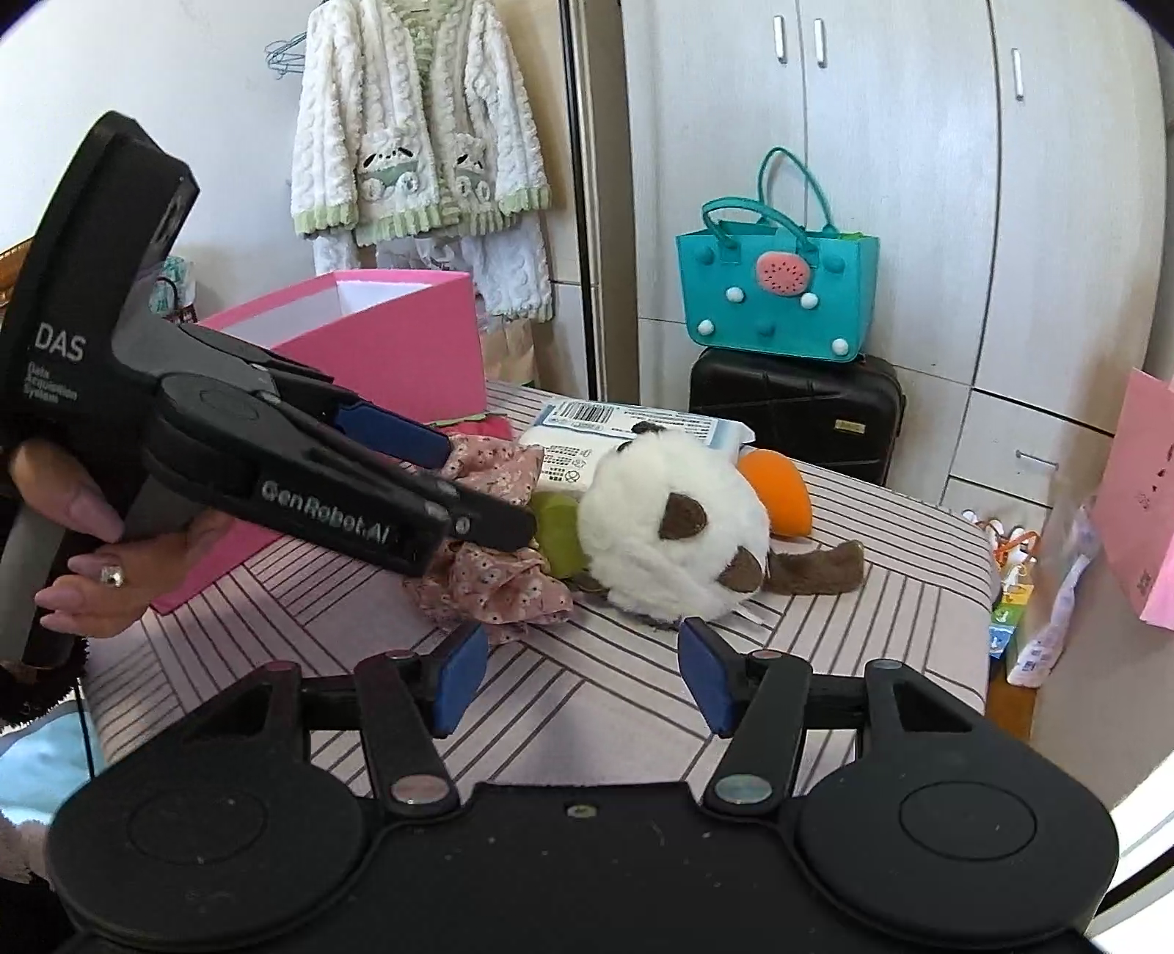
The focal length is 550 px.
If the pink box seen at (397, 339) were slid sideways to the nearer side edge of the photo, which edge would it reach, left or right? Left.
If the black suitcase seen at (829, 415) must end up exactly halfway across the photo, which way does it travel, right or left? Left.
